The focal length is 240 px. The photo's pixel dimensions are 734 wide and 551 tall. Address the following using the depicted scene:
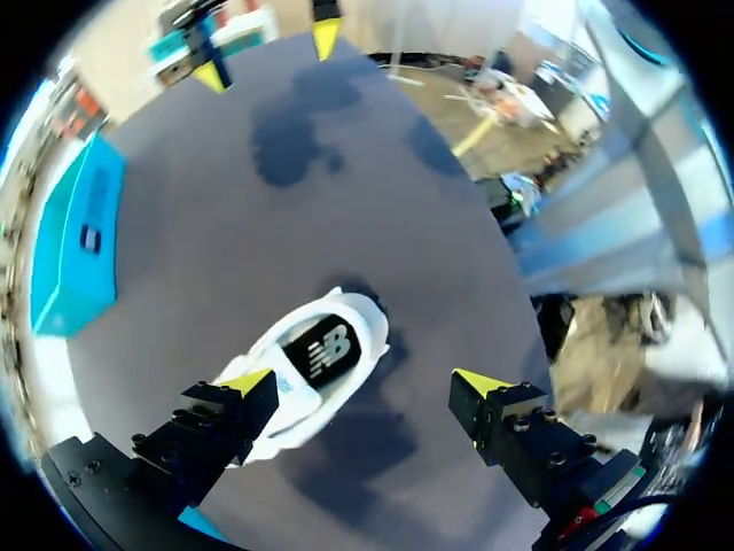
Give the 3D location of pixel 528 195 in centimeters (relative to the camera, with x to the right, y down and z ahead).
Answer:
(68.0, -35.7, 80.0)

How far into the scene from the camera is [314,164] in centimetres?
32.3

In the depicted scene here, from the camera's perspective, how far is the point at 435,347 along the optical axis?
0.285m

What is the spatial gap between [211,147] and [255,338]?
1.130 feet

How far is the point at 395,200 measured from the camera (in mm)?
319

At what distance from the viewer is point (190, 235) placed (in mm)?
289

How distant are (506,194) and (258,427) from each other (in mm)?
1086

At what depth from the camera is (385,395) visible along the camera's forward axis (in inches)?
10.60

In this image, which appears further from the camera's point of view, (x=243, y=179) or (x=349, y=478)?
(x=243, y=179)

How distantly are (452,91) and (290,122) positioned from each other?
1.899m

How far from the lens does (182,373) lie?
250 mm

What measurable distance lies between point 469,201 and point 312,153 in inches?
9.83

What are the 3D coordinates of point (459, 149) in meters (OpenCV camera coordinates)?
(0.598, -0.835, 1.297)

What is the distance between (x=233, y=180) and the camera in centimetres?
31.0

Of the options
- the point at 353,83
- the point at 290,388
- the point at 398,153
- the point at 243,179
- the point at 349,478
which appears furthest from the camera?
the point at 353,83

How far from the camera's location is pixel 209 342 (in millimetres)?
264

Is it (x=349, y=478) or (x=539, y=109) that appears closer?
(x=349, y=478)

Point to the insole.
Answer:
(323, 348)
